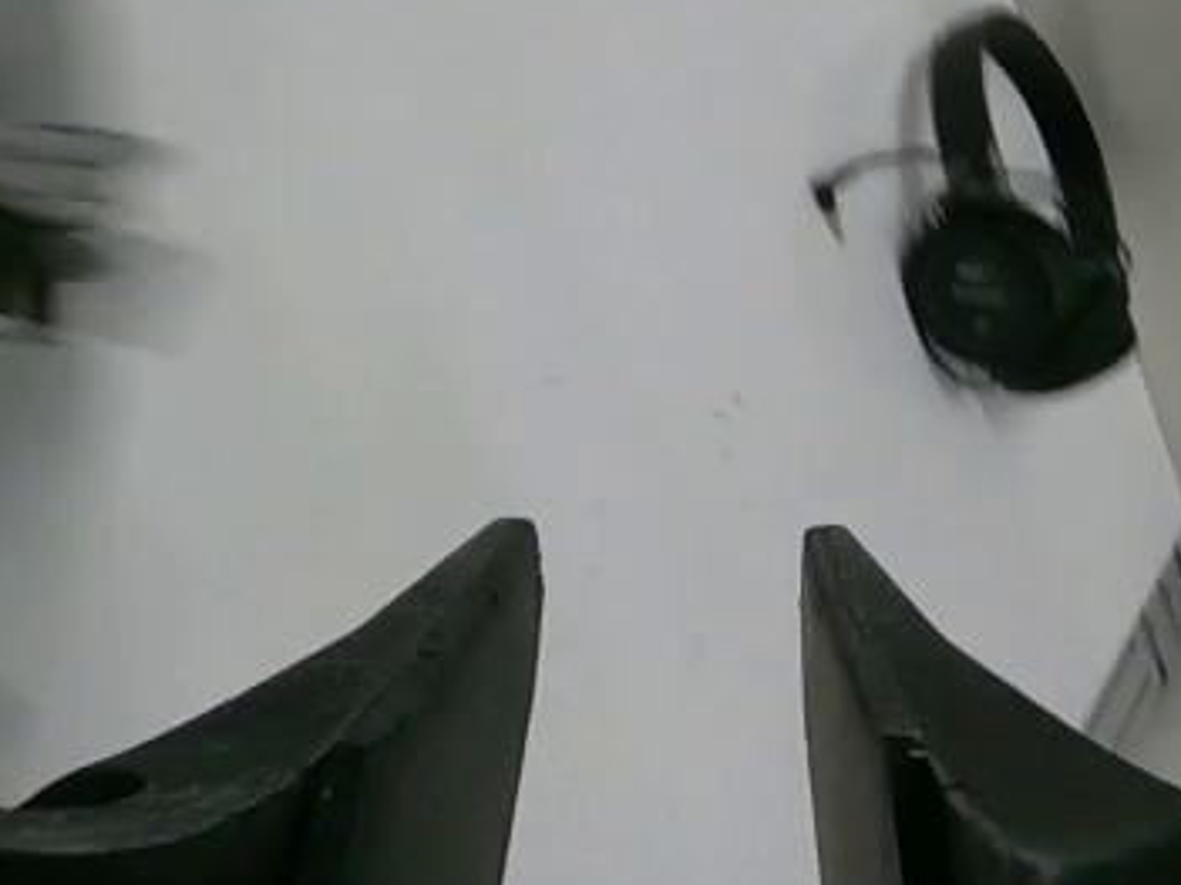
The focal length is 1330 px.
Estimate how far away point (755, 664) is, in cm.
50.4
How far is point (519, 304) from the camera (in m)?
0.426
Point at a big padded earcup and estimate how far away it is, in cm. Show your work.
Location: (1017, 307)
Edges: (908, 245), (1117, 361)
Span in pixels = sqrt((1117 - 908)**2 + (361 - 245)**2) = 239 px
Physical span ~ 10.9 cm
Depth = focal length * physical span / span in pixels = 1330 * 10.9 / 239 = 60.7 cm
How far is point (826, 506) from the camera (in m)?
0.538
